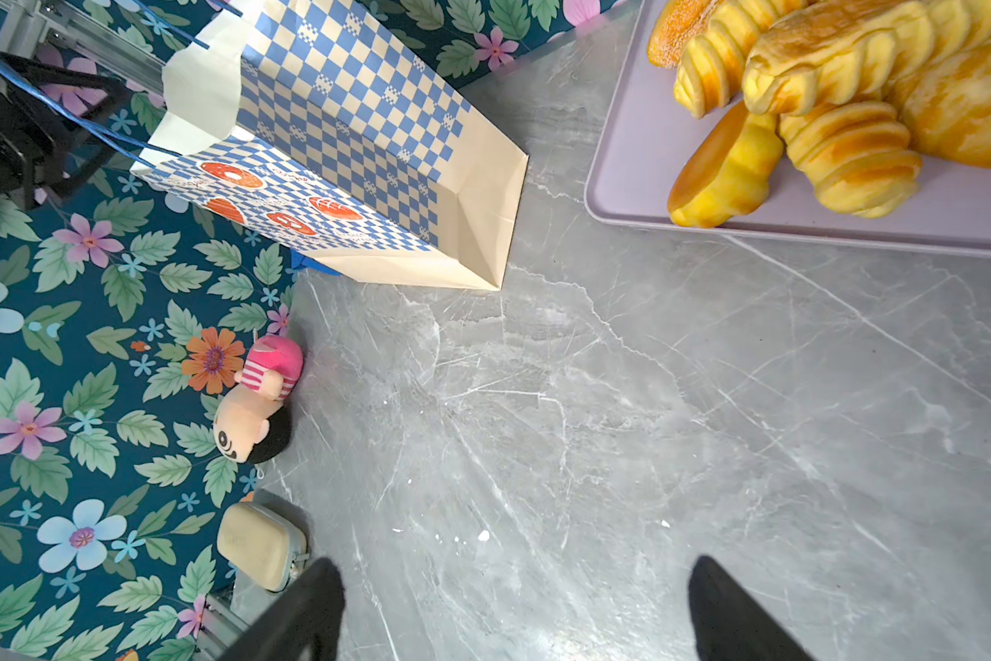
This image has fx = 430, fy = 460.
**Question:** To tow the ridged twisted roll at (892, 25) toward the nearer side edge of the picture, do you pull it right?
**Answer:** Yes

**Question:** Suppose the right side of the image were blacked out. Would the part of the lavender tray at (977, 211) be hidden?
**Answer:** Yes

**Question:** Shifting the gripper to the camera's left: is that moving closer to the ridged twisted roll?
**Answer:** No

